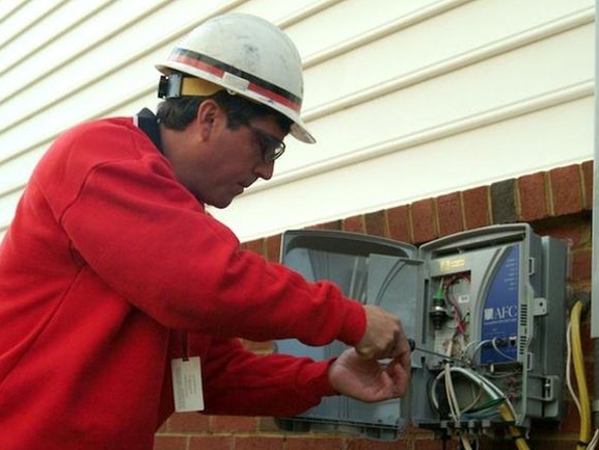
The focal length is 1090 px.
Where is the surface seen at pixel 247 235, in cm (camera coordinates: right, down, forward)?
(-21, 4, 440)

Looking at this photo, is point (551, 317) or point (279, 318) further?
point (551, 317)

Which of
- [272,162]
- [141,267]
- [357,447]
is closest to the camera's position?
[141,267]

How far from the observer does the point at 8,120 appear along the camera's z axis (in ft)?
20.8

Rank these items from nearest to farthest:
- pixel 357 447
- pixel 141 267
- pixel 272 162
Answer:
pixel 141 267 → pixel 272 162 → pixel 357 447

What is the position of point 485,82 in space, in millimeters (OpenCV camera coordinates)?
(585, -447, 3435)

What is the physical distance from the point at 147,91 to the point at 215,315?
9.54 feet

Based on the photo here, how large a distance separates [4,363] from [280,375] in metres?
0.82

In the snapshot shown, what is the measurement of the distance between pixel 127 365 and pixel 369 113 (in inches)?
66.7

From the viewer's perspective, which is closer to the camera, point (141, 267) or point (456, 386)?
point (141, 267)

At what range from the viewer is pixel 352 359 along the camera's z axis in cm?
283

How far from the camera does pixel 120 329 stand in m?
2.52

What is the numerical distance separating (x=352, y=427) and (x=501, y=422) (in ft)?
1.57

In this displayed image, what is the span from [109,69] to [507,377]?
128 inches

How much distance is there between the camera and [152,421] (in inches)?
101

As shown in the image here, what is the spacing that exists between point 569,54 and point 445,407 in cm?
109

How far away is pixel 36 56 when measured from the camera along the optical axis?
6183mm

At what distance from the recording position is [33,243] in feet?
8.35

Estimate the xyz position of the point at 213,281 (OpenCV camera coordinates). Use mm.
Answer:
(-185, 120, 2338)

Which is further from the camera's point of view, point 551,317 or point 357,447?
point 357,447

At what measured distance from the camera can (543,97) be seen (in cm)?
322

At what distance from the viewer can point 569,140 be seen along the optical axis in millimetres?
3116

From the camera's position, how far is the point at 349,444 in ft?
11.7
